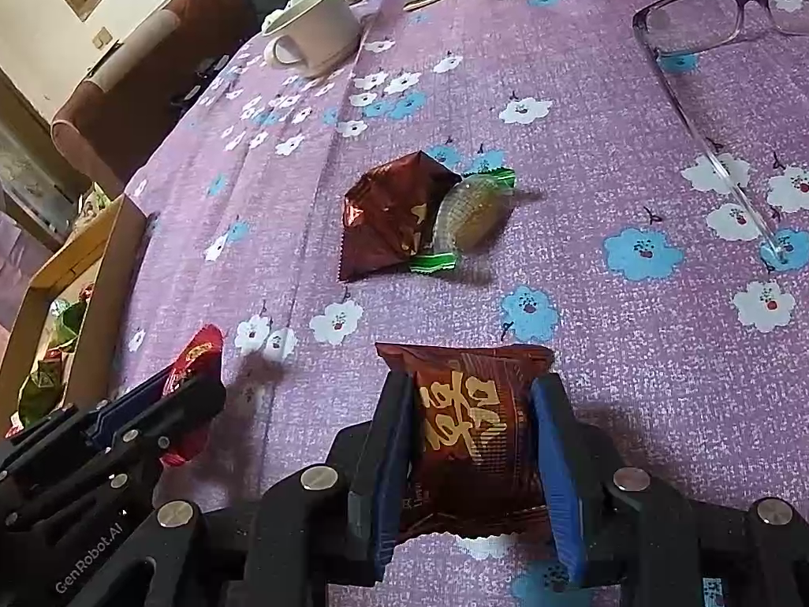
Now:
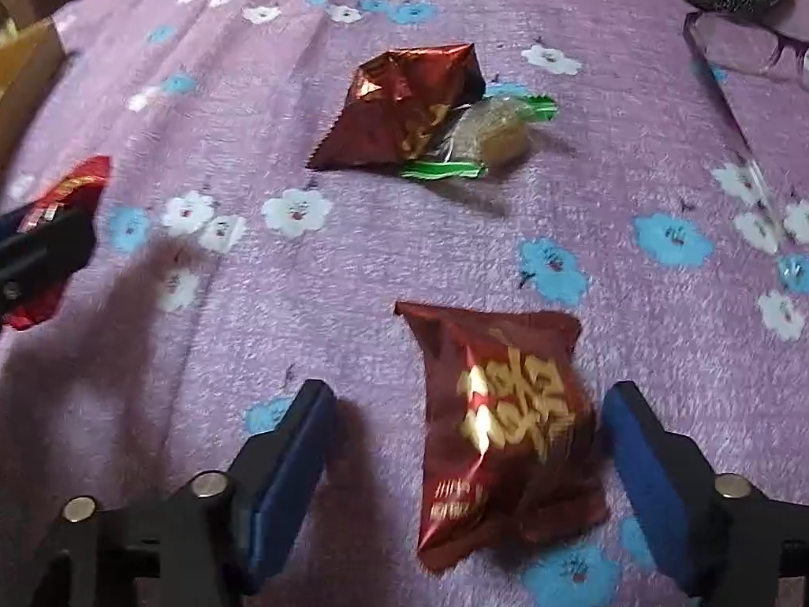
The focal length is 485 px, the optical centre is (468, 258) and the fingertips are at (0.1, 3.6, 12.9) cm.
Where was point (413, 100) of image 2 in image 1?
[397, 208]
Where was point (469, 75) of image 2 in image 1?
[433, 175]
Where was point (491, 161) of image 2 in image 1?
[467, 244]
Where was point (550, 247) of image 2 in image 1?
[525, 293]
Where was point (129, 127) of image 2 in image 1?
[209, 278]
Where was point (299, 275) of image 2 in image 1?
[343, 374]
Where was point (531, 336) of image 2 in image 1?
[486, 363]
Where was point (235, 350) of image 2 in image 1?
[300, 439]
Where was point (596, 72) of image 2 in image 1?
[566, 105]
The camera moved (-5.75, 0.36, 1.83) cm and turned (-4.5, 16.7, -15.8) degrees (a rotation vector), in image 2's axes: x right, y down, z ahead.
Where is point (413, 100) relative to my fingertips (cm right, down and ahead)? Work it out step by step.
Same point in image 1: (397, 208)
Lens distortion: small
Corrected for the turn = (397, 208) rotated by (4.5, -16.7, 15.8) degrees = (266, 123)
Shift in x = 266 - 413 = -147 px
Pixels from centre = 266 - 468 = -202 px
Depth = (focal length · move right - pixels from centre · move ahead) / shift = (485 · (-5.75) - (-202) · 1.83) / (-147) = (-2788.75 - (-369.66)) / (-147) = -2419.09 / (-147) = 16.5 cm
Right of the camera ≈ -1.9 cm
Down from the camera ≈ -5.6 cm
From the fingertips = (right, down, depth) - fingertips = (-1.9, -5.6, 16.5) - (0.1, 3.6, 12.9) = (-2.0, -9.2, 3.6) cm
If I closed now, would that point be between the fingertips? no
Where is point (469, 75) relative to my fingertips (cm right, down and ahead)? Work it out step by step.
Same point in image 1: (433, 175)
Lens distortion: small
Corrected for the turn = (433, 175) rotated by (4.5, -16.7, 15.8) degrees = (316, 102)
Shift in x = 316 - 469 = -153 px
Pixels from centre = 316 - 468 = -152 px
Depth = (focal length · move right - pixels from centre · move ahead) / shift = (485 · (-5.75) - (-152) · 1.83) / (-153) = (-2788.75 - (-278.16)) / (-153) = -2510.59 / (-153) = 16.4 cm
Right of the camera ≈ 0.0 cm
Down from the camera ≈ -6.5 cm
From the fingertips = (right, down, depth) - fingertips = (0.0, -6.5, 16.4) - (0.1, 3.6, 12.9) = (-0.1, -10.1, 3.5) cm
If I closed now, would that point be between the fingertips? no
